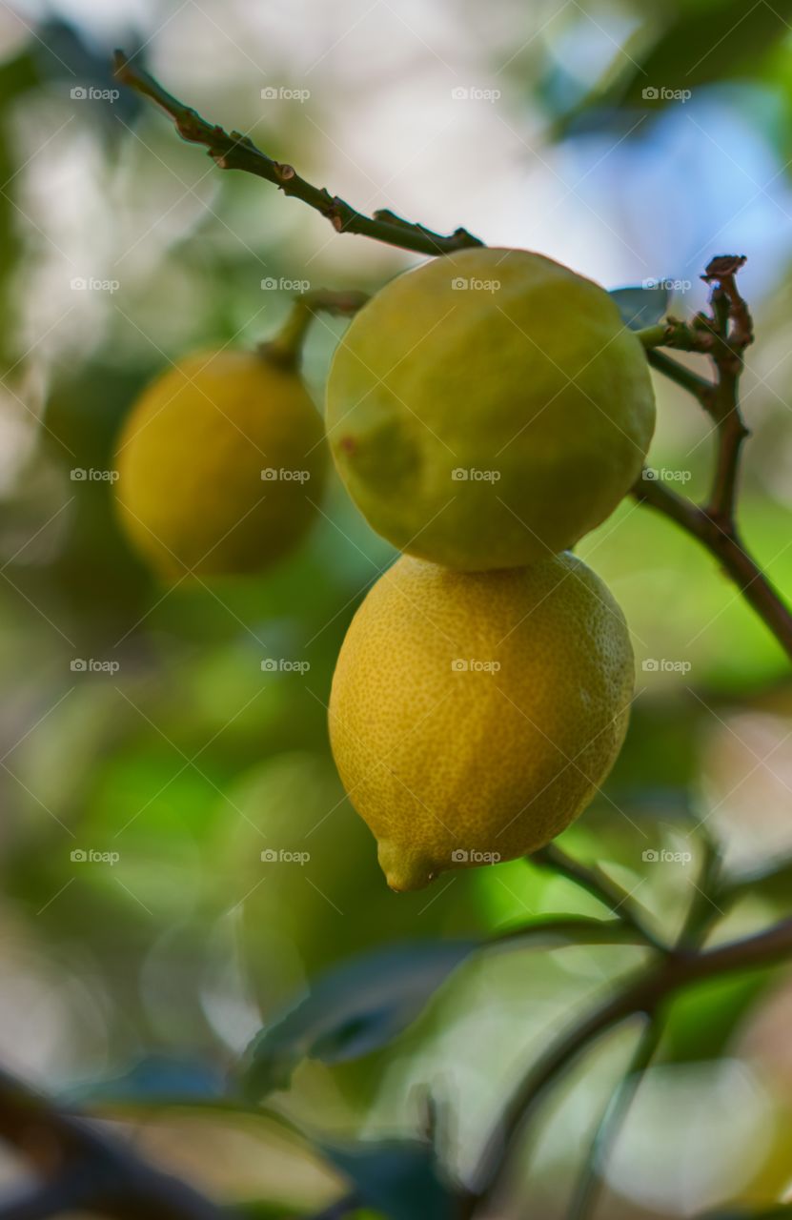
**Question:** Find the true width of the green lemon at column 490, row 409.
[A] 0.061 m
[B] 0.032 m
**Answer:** [A] 0.061 m

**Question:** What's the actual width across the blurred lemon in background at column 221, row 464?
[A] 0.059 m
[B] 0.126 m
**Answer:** [A] 0.059 m

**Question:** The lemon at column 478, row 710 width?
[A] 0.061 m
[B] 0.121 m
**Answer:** [A] 0.061 m

